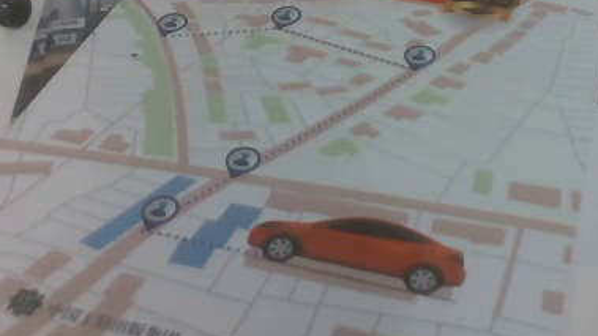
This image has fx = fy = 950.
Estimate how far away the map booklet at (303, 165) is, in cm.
30.5
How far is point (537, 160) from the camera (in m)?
0.298
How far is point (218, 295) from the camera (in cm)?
26.0
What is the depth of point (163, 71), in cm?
33.1
